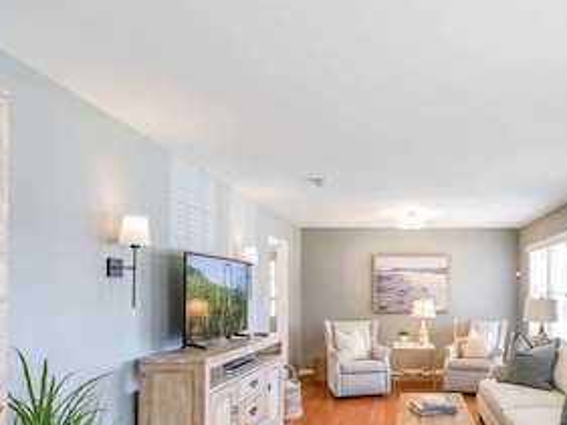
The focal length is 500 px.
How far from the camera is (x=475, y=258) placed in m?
7.26

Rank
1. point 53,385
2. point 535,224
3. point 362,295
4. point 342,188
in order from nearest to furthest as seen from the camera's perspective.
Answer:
point 53,385
point 342,188
point 535,224
point 362,295

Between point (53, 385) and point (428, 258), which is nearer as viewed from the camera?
point (53, 385)

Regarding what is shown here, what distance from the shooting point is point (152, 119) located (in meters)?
3.35

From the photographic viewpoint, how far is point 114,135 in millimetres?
3352

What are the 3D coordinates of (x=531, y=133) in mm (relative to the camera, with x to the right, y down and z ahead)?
(1586, -506, 2997)

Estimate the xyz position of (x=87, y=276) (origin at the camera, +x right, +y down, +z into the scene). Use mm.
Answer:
(-1000, 385, 2999)

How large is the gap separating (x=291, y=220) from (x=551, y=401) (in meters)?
4.51

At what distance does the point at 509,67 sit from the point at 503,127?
0.85 meters

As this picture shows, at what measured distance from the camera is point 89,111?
10.3 feet

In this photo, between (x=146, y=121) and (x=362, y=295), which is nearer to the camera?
(x=146, y=121)

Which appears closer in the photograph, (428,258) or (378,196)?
(378,196)

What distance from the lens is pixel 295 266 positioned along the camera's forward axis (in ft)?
25.2

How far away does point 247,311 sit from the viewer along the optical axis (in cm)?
476

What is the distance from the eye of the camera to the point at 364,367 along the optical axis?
593 centimetres

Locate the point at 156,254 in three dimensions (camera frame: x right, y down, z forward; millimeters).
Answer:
(-817, 332, 3748)

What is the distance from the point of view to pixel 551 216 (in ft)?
18.7

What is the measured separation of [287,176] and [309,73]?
2124 millimetres

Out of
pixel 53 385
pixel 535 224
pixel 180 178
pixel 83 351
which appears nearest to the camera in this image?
pixel 53 385

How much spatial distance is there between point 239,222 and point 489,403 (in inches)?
120

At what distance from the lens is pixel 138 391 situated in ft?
10.8

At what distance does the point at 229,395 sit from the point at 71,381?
1.04m

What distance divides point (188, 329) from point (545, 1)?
2.95 m
